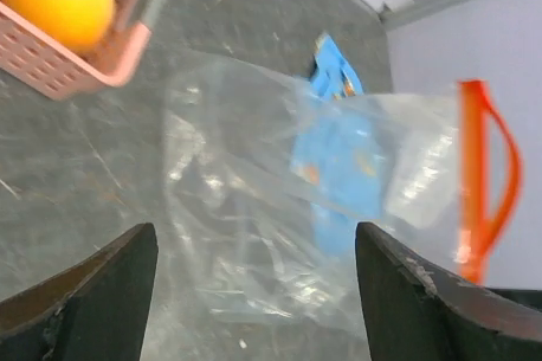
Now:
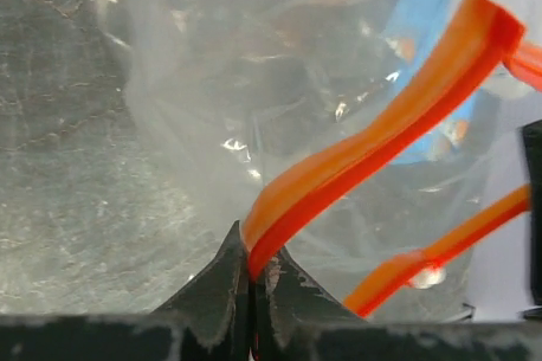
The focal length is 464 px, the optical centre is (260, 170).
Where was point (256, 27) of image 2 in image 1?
[190, 185]
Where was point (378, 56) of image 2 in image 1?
[289, 185]
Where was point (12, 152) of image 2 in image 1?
hidden
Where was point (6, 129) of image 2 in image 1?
[21, 291]
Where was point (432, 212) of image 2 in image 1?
hidden
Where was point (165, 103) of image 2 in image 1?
hidden
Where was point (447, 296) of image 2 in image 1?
out of view
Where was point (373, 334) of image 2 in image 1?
on the gripper
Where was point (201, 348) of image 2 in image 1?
on the gripper
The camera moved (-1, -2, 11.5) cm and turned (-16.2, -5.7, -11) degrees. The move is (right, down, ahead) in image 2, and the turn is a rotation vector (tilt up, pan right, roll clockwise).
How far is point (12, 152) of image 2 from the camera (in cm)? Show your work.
Match in image 1: hidden, so can't triangulate
Depth ≈ 24.6 cm
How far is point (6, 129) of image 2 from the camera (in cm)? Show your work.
Match in image 1: (21, 291)
Lens distortion: small
With the camera's turn undone = (21, 291) rotated by (16.2, 5.7, 11) degrees = (75, 115)
Parallax in x = 75 - 6 = 69 px
Pixels from centre = 75 - 260 = -185 px
Depth = (focal length × move right - pixels from centre × move ahead) / parallax = (464 × (-1) - (-185) × 11.5) / 69 = (-464 - (-2127.5)) / 69 = 1663.5 / 69 = 24.1 cm
